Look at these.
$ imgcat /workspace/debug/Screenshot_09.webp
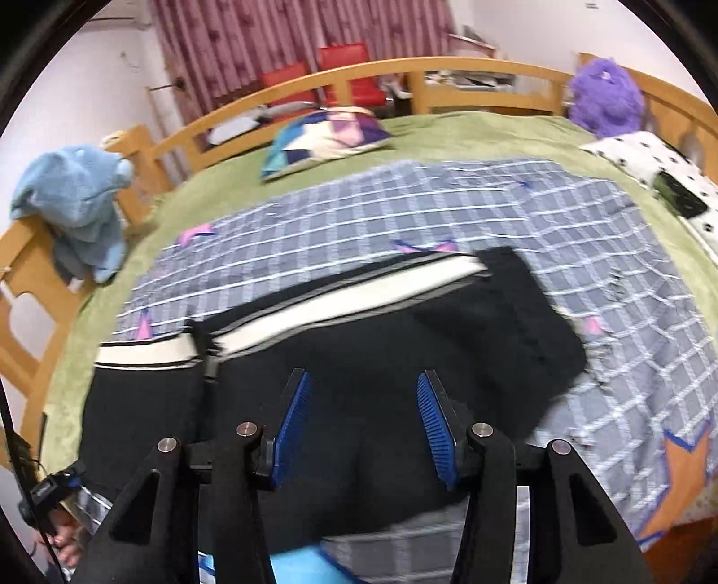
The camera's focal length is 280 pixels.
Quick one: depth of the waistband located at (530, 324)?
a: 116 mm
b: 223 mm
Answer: b
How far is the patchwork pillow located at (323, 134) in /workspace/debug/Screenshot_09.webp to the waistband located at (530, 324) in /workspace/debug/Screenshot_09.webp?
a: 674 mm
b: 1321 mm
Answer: a
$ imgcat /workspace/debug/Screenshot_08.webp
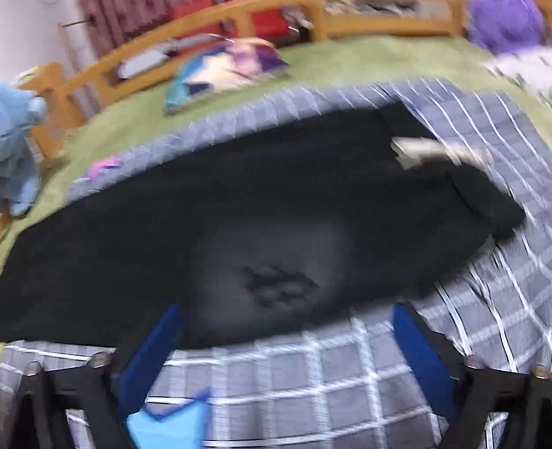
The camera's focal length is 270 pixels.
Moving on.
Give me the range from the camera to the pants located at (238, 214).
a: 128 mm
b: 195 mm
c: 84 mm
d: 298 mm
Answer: d
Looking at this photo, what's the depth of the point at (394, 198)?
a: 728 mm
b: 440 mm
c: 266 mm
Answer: c
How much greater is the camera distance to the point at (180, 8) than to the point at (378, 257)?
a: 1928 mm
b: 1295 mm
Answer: b
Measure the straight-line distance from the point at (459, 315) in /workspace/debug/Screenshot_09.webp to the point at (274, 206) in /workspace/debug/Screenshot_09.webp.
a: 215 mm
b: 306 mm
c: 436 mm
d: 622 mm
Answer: c
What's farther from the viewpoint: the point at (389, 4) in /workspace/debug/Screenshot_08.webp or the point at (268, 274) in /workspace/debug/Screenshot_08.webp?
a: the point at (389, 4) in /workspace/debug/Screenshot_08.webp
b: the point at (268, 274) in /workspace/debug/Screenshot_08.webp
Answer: a
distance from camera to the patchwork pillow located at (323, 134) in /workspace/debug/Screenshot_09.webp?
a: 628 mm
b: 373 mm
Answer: a
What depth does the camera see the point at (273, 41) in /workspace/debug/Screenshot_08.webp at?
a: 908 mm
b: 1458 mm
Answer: b
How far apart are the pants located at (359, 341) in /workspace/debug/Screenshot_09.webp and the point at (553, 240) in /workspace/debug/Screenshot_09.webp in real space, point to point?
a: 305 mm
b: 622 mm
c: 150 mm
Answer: a
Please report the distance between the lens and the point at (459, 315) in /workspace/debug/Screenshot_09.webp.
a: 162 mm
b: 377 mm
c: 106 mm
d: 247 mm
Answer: d
